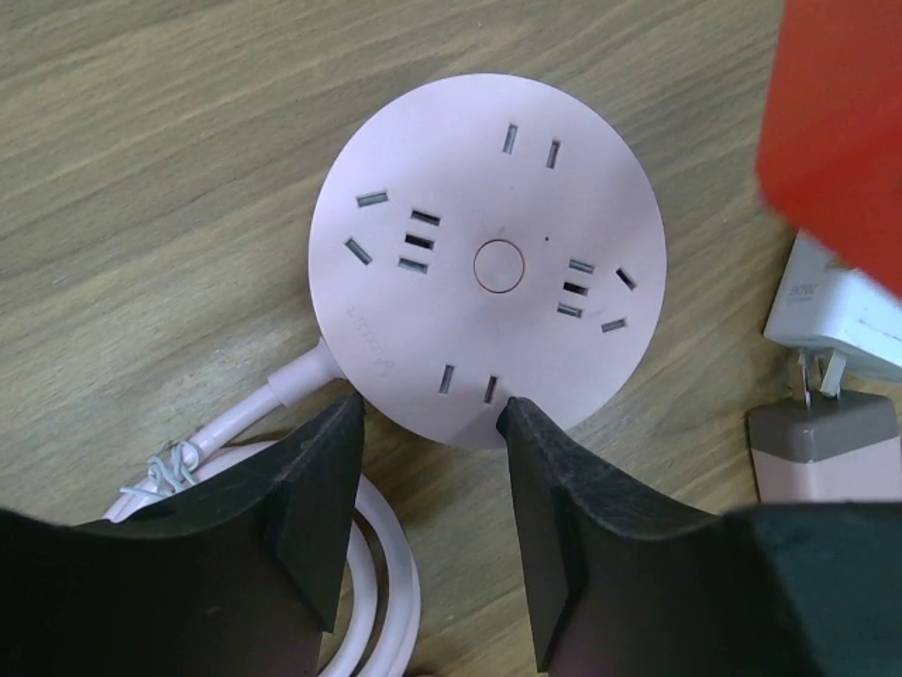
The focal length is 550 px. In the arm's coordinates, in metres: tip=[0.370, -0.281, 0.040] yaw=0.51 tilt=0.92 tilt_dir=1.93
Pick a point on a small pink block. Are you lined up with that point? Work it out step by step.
Small pink block: pixel (825, 452)
Spot straight below the gripper: (433, 406)
Error right in the picture ≈ 0.127 m
Error up in the picture ≈ -0.018 m
Picture right, in the arm's axes = (cos(yaw), sin(yaw)) = (cos(0.51), sin(0.51)) = (0.873, 0.488)
Picture up, in the arm's axes = (-sin(yaw), cos(yaw)) = (-0.488, 0.873)
Move = error right × picture right + error up × picture up = 0.127 × (0.873, 0.488) + (-0.018) × (-0.488, 0.873) = (0.120, 0.046) m
Goal = tip + move = (0.370, -0.281) + (0.120, 0.046) = (0.490, -0.235) m
Length of the move = √(0.120² + 0.046²) = 0.129 m
Lined up (within 0.02 m)? 0.129 ≥ 0.02, so no
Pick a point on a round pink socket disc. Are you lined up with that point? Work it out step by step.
Round pink socket disc: pixel (486, 263)
Spot straight below the gripper: (433, 406)
Error right in the picture ≈ 0.013 m
Error up in the picture ≈ 0.038 m
Picture right, in the arm's axes = (cos(yaw), sin(yaw)) = (cos(0.51), sin(0.51)) = (0.873, 0.488)
Picture up, in the arm's axes = (-sin(yaw), cos(yaw)) = (-0.488, 0.873)
Move = error right × picture right + error up × picture up = 0.013 × (0.873, 0.488) + 0.038 × (-0.488, 0.873) = (-0.007, 0.040) m
Goal = tip + move = (0.370, -0.281) + (-0.007, 0.040) = (0.363, -0.241) m
Length of the move = √((-0.007)² + 0.040²) = 0.041 m
Lined up (within 0.02 m)? 0.041 ≥ 0.02, so no
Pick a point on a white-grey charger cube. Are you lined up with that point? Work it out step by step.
White-grey charger cube: pixel (844, 318)
Spot straight below the gripper: (433, 406)
Error right in the picture ≈ 0.128 m
Error up in the picture ≈ 0.024 m
Picture right, in the arm's axes = (cos(yaw), sin(yaw)) = (cos(0.51), sin(0.51)) = (0.873, 0.488)
Picture up, in the arm's axes = (-sin(yaw), cos(yaw)) = (-0.488, 0.873)
Move = error right × picture right + error up × picture up = 0.128 × (0.873, 0.488) + 0.024 × (-0.488, 0.873) = (0.100, 0.083) m
Goal = tip + move = (0.370, -0.281) + (0.100, 0.083) = (0.470, -0.198) m
Length of the move = √(0.100² + 0.083²) = 0.130 m
Lined up (within 0.02 m)? 0.130 ≥ 0.02, so no
